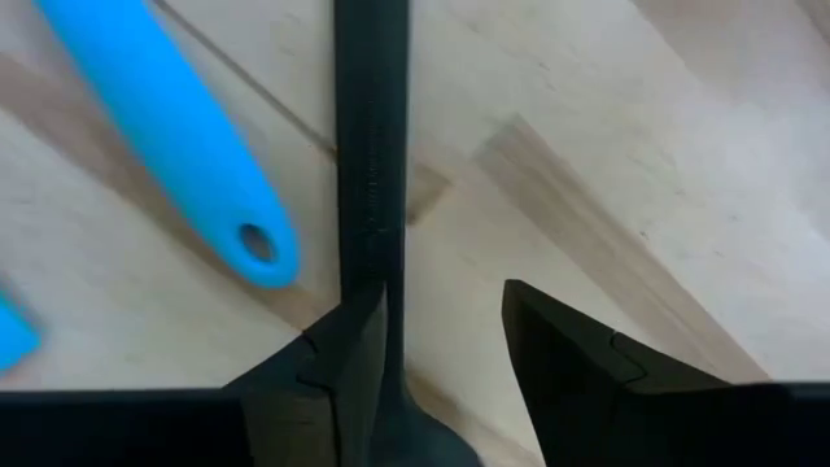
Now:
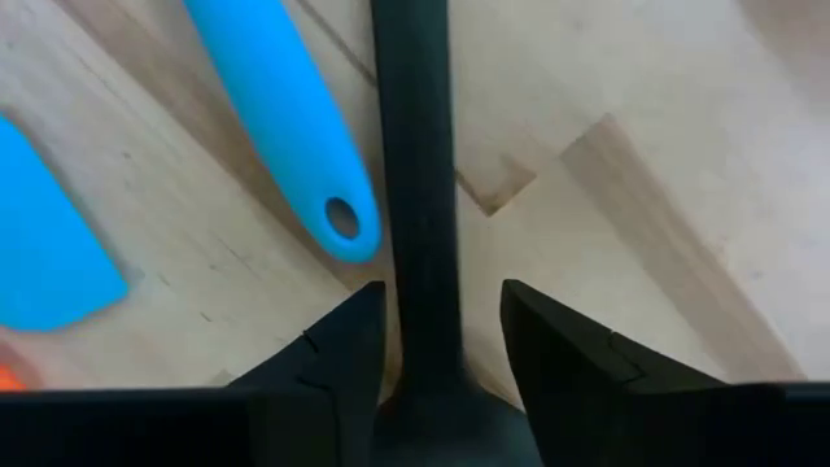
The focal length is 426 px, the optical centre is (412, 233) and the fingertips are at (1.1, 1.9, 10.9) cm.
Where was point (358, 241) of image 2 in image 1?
[277, 266]
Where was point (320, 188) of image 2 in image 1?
[230, 216]
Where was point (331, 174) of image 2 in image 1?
[241, 201]
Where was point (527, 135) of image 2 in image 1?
[437, 141]
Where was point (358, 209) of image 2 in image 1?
[274, 234]
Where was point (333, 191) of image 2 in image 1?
[245, 218]
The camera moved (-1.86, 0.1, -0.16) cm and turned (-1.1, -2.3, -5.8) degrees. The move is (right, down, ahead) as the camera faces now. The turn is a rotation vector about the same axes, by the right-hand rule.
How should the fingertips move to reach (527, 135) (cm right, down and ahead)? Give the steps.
Same point in image 1: (437, 141)
Lens distortion: small
Without the rotation = (437, 141) rotated by (1.1, 2.3, 5.8) degrees = (464, 136)
Parallax in x = 464 - 527 = -63 px
Pixels from centre = 464 - 412 = 52 px
Depth = (focal length * move right - pixels from centre * move ahead) / parallax = (426 * (-1.86) - 52 * (-0.16)) / (-63) = (-792.36 - (-8.32)) / (-63) = -784.04 / (-63) = 12.4 cm
Right of the camera = (x - centre x) * depth / focal length = (527 - 412) * 12.4 / 426 = 3.3 cm
Down from the camera = (y - centre y) * depth / focal length = (135 - 233) * 12.4 / 426 = -2.9 cm
From the fingertips = (right, down, depth) - fingertips = (3.3, -2.9, 12.4) - (1.1, 1.9, 10.9) = (2.2, -4.8, 1.5) cm
Between the fingers? no
